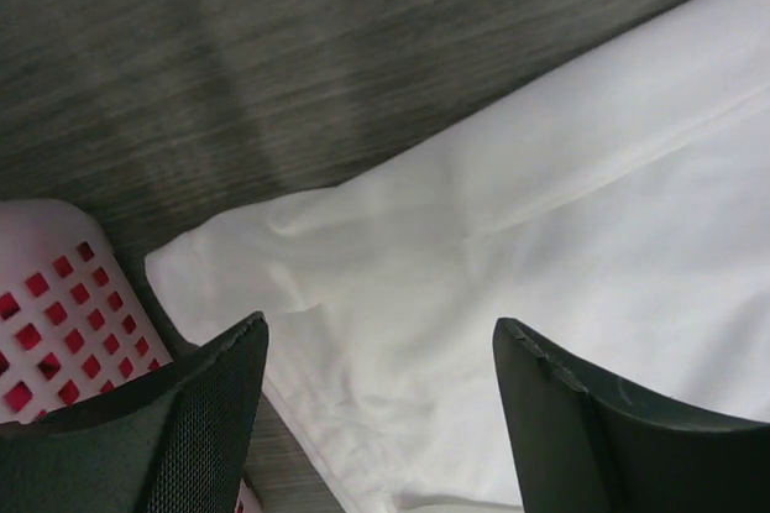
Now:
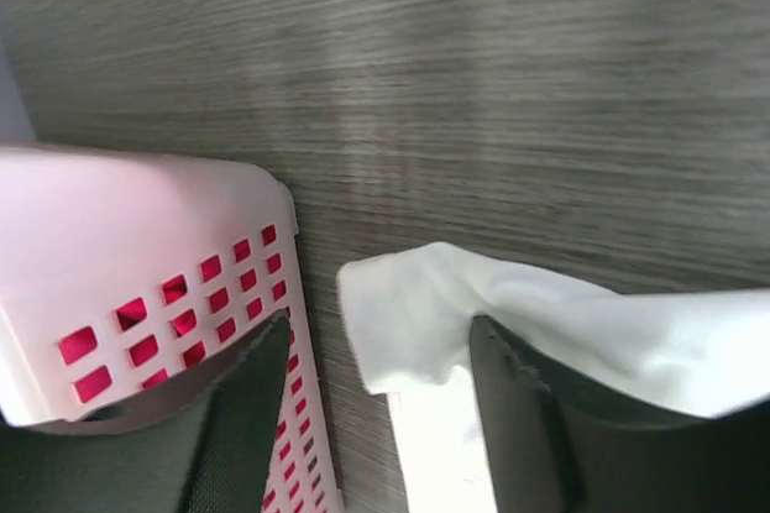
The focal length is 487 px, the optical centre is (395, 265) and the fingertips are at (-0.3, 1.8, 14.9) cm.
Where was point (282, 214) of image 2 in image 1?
[91, 233]
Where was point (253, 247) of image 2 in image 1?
[74, 263]
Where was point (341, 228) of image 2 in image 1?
[153, 229]
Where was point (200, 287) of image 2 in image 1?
[32, 303]
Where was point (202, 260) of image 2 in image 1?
[24, 278]
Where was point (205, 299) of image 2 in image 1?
[42, 314]
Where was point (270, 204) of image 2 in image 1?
[75, 225]
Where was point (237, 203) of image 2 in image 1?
[40, 228]
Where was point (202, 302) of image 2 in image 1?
[39, 316]
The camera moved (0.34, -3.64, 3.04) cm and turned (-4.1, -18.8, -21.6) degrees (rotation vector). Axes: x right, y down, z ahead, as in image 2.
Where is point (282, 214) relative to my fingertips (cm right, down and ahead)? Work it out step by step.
In image 1: (91, 233)
Lens distortion: small
Corrected for the turn = (91, 233) rotated by (4.1, 18.8, 21.6) degrees = (310, 134)
Disparity in y = 134 - 214 = -80 px
Pixels from centre = 134 - 265 = -131 px
Depth = (focal length * move down - pixels from centre * move ahead) / disparity = (487 * (-3.64) - (-131) * 3.04) / (-80) = (-1772.68 - (-398.24)) / (-80) = -1374.44 / (-80) = 17.2 cm
Right of the camera = (x - centre x) * depth / focal length = (282 - 395) * 17.2 / 487 = -4.0 cm
Down from the camera = (y - centre y) * depth / focal length = (214 - 265) * 17.2 / 487 = -1.8 cm
Offset = (right, down, depth) - fingertips = (-4.0, -1.8, 17.2) - (-0.3, 1.8, 14.9) = (-3.7, -3.6, 2.3) cm
Between the fingers? no
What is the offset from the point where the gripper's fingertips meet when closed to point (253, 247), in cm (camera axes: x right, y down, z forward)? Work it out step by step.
In image 1: (74, 263)
Lens distortion: small
Corrected for the turn = (74, 263) rotated by (4.1, 18.8, 21.6) degrees = (289, 155)
Disparity in y = 155 - 247 = -92 px
Pixels from centre = 155 - 265 = -110 px
Depth = (focal length * move down - pixels from centre * move ahead) / disparity = (487 * (-3.64) - (-110) * 3.04) / (-92) = (-1772.68 - (-334.4)) / (-92) = -1438.28 / (-92) = 15.6 cm
Right of the camera = (x - centre x) * depth / focal length = (253 - 395) * 15.6 / 487 = -4.5 cm
Down from the camera = (y - centre y) * depth / focal length = (247 - 265) * 15.6 / 487 = -0.6 cm
Offset = (right, down, depth) - fingertips = (-4.5, -0.6, 15.6) - (-0.3, 1.8, 14.9) = (-4.2, -2.4, 0.7) cm
Between the fingers? no
